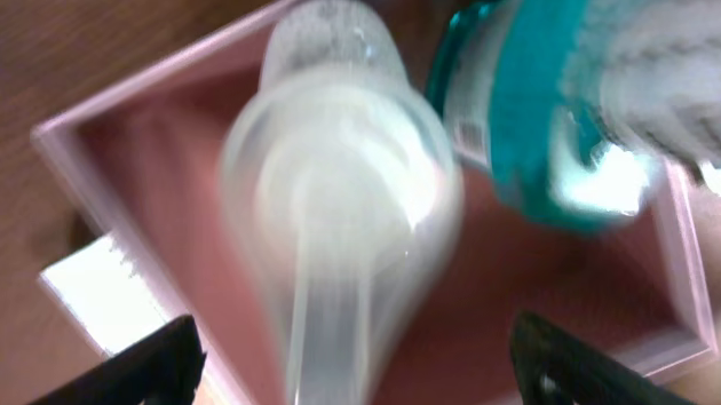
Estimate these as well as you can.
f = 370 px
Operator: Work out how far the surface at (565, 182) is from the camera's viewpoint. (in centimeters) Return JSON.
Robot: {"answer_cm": 8.5}
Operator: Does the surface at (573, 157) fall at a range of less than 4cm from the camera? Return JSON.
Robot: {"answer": false}
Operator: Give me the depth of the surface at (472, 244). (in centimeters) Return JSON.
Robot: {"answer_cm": 24.0}
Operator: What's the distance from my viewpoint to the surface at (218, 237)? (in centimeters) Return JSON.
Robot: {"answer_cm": 20.7}
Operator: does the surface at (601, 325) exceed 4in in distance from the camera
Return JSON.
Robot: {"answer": true}
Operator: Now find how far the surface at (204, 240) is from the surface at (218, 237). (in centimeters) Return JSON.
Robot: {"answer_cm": 1.6}
